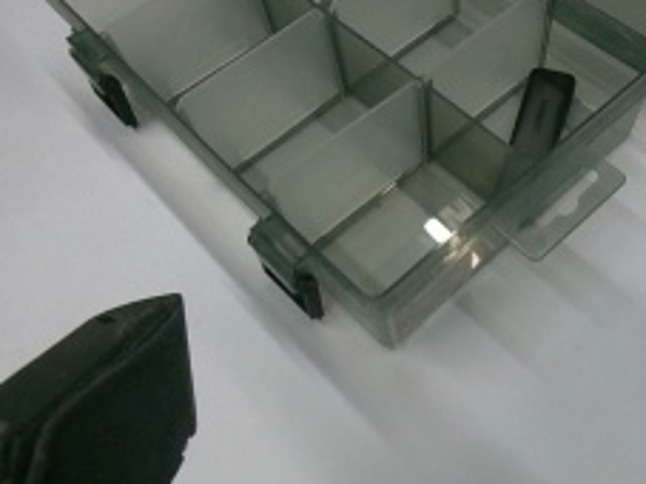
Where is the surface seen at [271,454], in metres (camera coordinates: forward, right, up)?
(0.190, -0.015, -0.065)

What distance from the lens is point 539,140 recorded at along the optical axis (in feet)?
0.712

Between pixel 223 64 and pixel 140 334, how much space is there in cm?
21.2

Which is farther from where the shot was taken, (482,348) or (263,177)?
(263,177)

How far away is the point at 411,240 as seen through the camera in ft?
0.711

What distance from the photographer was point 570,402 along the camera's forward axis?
0.178 meters

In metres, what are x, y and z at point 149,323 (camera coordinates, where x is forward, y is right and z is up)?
(0.084, -0.022, -0.011)

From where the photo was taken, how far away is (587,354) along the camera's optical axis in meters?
0.184

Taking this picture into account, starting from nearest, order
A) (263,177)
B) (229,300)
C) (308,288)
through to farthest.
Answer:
(308,288) → (229,300) → (263,177)

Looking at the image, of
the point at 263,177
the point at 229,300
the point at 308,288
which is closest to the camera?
the point at 308,288

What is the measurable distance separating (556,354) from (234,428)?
0.341ft

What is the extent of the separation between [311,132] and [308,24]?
4.3 centimetres

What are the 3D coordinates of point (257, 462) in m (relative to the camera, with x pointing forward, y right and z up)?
(0.190, -0.019, -0.067)

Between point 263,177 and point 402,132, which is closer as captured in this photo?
point 402,132

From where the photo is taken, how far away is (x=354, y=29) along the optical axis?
23.7 cm

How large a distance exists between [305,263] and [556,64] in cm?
13.4

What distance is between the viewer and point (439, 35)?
0.265 m

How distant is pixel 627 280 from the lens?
194mm

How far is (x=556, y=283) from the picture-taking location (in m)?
0.199

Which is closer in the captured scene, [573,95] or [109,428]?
[109,428]

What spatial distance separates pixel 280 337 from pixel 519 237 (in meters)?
0.086

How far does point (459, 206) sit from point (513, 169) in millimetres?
37

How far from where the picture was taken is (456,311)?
20.1 cm
